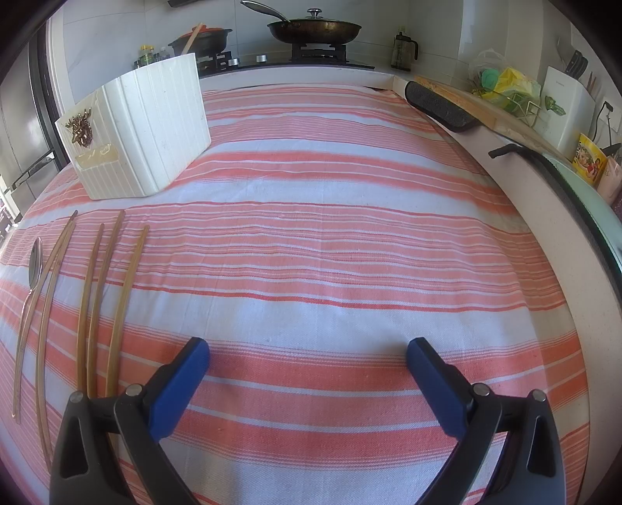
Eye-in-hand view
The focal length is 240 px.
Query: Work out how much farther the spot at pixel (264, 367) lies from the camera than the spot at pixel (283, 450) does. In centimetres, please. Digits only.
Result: 2.3
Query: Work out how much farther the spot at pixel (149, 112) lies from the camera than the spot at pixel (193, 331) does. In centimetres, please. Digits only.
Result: 2.5
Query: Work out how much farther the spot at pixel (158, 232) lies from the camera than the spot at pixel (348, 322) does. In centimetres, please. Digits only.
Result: 4.2
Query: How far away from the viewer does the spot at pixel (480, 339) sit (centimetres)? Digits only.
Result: 10.6
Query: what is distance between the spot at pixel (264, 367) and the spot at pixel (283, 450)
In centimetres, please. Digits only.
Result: 4.0
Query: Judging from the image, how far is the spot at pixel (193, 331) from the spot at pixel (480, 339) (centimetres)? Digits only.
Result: 16.0
